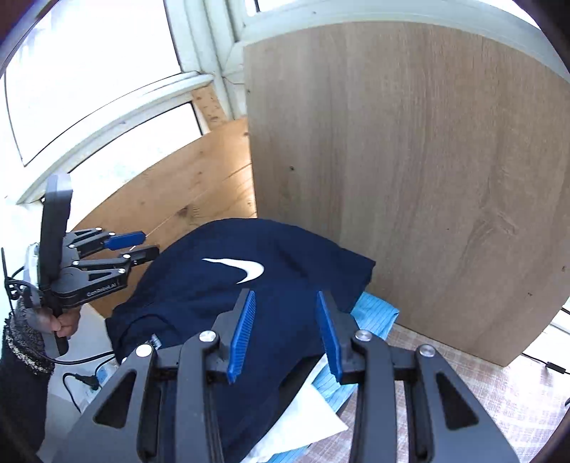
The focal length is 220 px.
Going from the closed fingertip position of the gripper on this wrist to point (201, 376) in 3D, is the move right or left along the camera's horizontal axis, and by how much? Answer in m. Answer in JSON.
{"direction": "left", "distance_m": 0.027}

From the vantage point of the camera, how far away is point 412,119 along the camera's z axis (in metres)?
0.168

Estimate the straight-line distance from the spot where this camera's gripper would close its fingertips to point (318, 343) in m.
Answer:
0.052

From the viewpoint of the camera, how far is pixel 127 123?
10.29 inches

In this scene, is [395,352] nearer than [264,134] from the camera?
Yes

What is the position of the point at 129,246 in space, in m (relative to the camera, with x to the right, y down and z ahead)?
(-0.222, 0.013, 0.258)

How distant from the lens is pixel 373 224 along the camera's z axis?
261 mm

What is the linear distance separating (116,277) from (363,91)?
1.084ft

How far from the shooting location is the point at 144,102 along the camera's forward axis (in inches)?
10.00

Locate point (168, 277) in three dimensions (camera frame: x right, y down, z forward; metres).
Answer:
(-0.136, 0.047, 0.229)

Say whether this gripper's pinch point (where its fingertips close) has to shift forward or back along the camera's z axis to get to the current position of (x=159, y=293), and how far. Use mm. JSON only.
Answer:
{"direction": "forward", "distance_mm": 89}

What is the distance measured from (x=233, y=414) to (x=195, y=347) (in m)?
0.088

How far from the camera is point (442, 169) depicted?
6.66 inches

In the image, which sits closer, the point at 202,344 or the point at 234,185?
the point at 202,344

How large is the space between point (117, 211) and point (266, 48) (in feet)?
1.076

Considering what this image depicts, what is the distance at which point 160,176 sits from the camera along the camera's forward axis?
303 millimetres

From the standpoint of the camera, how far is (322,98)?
0.735 feet

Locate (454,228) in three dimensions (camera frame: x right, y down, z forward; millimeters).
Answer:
(184, -10, 185)

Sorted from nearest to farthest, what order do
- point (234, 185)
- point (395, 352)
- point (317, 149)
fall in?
point (395, 352)
point (317, 149)
point (234, 185)

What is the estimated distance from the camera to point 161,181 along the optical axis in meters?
0.306

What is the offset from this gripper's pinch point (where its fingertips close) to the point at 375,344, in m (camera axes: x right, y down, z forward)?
(0.033, 0.003, -0.060)

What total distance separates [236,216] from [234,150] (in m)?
0.132

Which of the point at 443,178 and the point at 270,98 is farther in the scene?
the point at 270,98

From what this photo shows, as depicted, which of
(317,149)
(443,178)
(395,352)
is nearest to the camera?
(395,352)

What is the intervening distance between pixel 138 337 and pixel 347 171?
314mm

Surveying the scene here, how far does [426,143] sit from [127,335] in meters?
0.389

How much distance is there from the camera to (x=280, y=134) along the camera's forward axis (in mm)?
295
